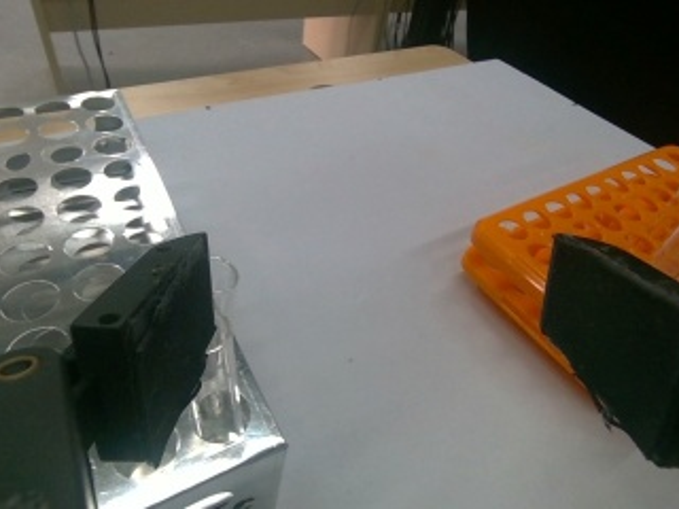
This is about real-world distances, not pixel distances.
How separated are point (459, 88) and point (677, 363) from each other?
0.510 metres

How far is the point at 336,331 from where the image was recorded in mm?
265

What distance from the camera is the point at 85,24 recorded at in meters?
1.284

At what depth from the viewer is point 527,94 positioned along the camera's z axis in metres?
0.537

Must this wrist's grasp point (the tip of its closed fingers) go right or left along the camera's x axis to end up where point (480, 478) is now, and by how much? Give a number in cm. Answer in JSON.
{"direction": "right", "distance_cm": 5.9}

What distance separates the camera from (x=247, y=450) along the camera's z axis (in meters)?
0.140

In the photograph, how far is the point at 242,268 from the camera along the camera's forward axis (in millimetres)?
289

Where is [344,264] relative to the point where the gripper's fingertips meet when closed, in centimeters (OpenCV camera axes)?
(-0.4, 0.4, 19.3)

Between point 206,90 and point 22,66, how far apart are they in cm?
181.6

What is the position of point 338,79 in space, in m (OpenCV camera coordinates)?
(-0.001, -0.206, 0.542)

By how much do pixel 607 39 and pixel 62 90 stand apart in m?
1.523

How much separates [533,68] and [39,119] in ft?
4.235

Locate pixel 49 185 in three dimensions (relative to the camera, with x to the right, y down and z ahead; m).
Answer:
(-0.134, -0.032, 0.210)

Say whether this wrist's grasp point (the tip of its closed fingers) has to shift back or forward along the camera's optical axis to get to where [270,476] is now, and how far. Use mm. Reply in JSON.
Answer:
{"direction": "forward", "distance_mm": 42}

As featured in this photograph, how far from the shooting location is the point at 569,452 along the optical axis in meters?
0.232

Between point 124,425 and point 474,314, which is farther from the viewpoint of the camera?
point 474,314

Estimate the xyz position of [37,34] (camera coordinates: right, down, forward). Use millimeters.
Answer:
(-1351, -982, 2017)

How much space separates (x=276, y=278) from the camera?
287 millimetres

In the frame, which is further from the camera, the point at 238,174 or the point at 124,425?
the point at 238,174

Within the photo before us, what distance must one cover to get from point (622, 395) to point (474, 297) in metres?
0.225

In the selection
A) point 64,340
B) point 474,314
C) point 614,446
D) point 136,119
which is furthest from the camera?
point 136,119

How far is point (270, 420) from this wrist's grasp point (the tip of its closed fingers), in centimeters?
6.9

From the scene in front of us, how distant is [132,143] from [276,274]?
0.365 ft

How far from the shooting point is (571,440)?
23.7 centimetres

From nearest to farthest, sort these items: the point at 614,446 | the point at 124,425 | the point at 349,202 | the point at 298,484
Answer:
the point at 124,425 → the point at 298,484 → the point at 614,446 → the point at 349,202

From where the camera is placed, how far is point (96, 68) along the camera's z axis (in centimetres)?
152.3
